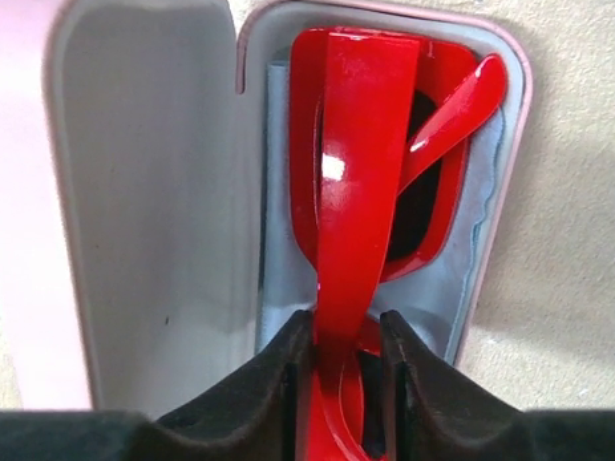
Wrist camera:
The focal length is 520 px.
### sideways move needed to align with the case @ x=122, y=112? Report lengths in mm. A rough figure will do.
left: 33

### depth of the case @ x=122, y=112
Report lengths in mm. A rough figure will do. Digits only.
78

